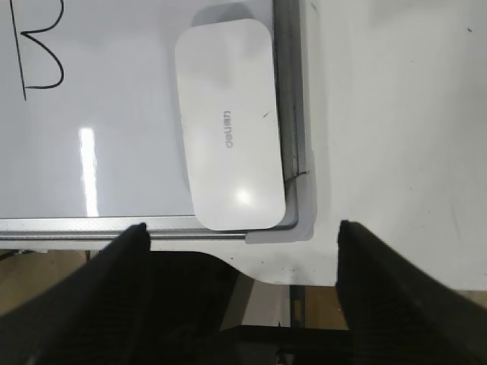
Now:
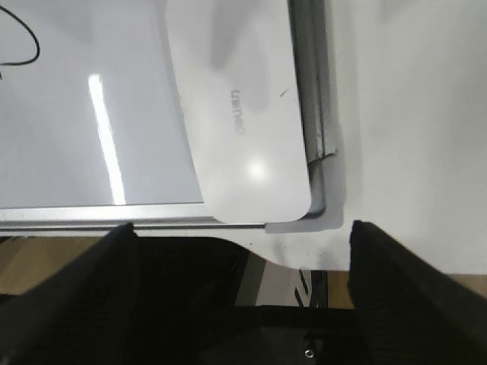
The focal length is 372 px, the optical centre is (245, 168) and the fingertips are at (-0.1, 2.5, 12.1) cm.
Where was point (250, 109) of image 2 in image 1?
[239, 127]
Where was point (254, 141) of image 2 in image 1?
[240, 154]
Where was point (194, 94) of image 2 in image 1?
[192, 114]
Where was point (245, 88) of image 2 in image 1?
[236, 108]
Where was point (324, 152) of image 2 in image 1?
[298, 171]
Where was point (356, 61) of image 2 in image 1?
[325, 98]
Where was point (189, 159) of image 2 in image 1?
[182, 175]
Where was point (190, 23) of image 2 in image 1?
[194, 56]
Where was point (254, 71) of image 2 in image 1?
[243, 96]
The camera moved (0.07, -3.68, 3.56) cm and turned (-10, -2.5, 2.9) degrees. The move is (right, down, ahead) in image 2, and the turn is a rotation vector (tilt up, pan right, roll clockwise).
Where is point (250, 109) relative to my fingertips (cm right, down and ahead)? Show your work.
Same point in image 1: (239, 127)
Lens distortion: small
With the camera's turn undone = (239, 127) rotated by (10, 2.5, -2.9) degrees = (252, 59)
Shift in y = 59 - 109 = -50 px
Pixels from centre = 59 - 168 = -109 px
Depth = (focal length × move down - pixels from centre × move ahead) / shift = (372 × (-3.68) - (-109) × 3.56) / (-50) = (-1368.96 - (-388.04)) / (-50) = -980.92 / (-50) = 19.6 cm
Right of the camera = (x - centre x) × depth / focal length = (250 - 245) × 19.6 / 372 = 0.3 cm
Down from the camera = (y - centre y) × depth / focal length = (109 - 168) × 19.6 / 372 = -3.1 cm
From the fingertips = (right, down, depth) - fingertips = (0.3, -3.1, 19.6) - (-0.1, 2.5, 12.1) = (0.4, -5.6, 7.5) cm
If I closed now, would that point be between the fingertips? no
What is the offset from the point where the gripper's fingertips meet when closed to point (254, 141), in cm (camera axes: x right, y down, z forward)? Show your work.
Same point in image 1: (240, 154)
Lens distortion: small
With the camera's turn undone = (240, 154) rotated by (10, 2.5, -2.9) degrees = (254, 88)
Shift in y = 88 - 141 = -53 px
Pixels from centre = 88 - 168 = -80 px
Depth = (focal length × move down - pixels from centre × move ahead) / shift = (372 × (-3.68) - (-80) × 3.56) / (-53) = (-1368.96 - (-284.8)) / (-53) = -1084.16 / (-53) = 20.5 cm
Right of the camera = (x - centre x) × depth / focal length = (254 - 245) × 20.5 / 372 = 0.5 cm
Down from the camera = (y - centre y) × depth / focal length = (141 - 168) × 20.5 / 372 = -1.5 cm
From the fingertips = (right, down, depth) - fingertips = (0.5, -1.5, 20.5) - (-0.1, 2.5, 12.1) = (0.6, -4.0, 8.4) cm
If I closed now, would that point be between the fingertips? no
